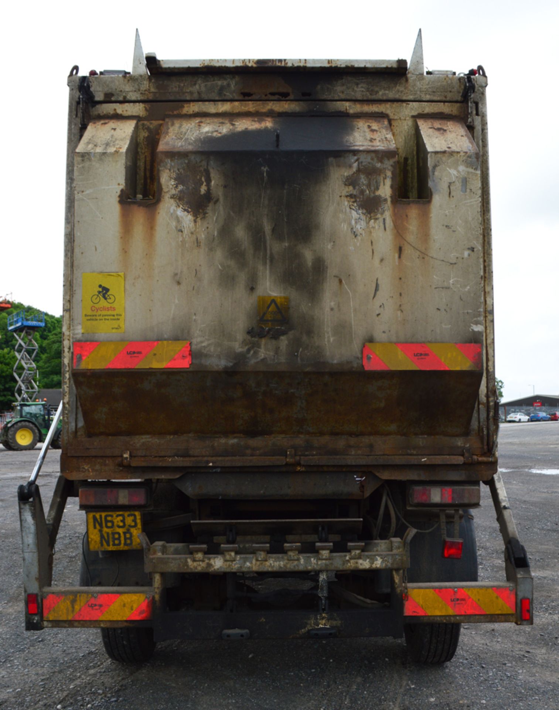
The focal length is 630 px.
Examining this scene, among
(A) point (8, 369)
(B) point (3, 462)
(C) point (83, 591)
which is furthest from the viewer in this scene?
(A) point (8, 369)

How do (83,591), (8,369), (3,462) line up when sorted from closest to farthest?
(83,591), (3,462), (8,369)

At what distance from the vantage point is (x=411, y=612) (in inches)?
128

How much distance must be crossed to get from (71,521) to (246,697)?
19.6ft

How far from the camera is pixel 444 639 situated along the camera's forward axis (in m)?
3.71

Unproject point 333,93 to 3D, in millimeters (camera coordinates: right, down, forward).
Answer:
(314, -1522, 3680)

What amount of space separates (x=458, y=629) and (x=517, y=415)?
243 feet

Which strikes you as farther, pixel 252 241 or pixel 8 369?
pixel 8 369

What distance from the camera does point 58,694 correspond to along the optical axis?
11.5ft

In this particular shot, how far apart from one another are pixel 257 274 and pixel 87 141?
1194 millimetres

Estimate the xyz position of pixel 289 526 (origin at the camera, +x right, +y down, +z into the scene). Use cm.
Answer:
(6, 99, 367)

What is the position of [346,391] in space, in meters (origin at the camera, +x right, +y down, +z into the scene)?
(0.36, 0.20, 3.39)

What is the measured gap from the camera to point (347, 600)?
359 cm

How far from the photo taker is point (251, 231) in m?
3.38

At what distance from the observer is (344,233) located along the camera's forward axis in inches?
133

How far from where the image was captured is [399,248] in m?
3.38

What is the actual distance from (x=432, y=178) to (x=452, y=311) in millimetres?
725

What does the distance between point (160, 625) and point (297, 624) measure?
708mm

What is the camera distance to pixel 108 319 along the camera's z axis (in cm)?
334

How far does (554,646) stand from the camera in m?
4.19

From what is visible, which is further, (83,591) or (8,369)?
(8,369)

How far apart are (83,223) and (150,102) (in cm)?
86
